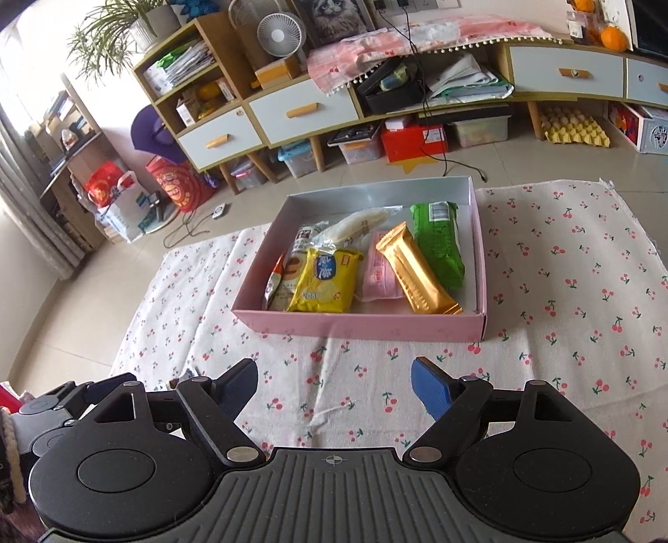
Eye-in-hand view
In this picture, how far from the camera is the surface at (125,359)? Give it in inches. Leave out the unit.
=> 16.2
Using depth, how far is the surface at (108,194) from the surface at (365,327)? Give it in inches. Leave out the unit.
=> 69.4
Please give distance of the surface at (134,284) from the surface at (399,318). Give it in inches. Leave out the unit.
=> 58.2
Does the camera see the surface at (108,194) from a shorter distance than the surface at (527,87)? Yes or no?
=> no
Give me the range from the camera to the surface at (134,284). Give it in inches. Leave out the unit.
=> 51.3
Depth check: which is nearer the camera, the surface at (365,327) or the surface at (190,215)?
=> surface at (365,327)
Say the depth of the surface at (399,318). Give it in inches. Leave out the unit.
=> 9.7
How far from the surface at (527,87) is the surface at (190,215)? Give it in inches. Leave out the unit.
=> 60.3
